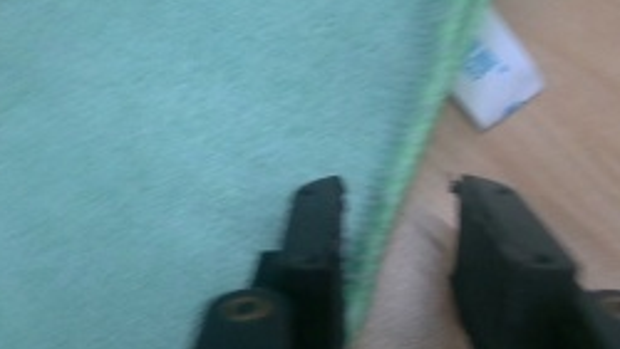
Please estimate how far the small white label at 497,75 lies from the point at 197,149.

Roughly 7.4 centimeters

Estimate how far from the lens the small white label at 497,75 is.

Roughly 13.0 centimeters

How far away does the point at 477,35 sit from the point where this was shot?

Roughly 13.4 centimeters

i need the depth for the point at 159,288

Roughly 11.1 centimeters

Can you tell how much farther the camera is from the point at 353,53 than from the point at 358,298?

Roughly 2.5 centimeters

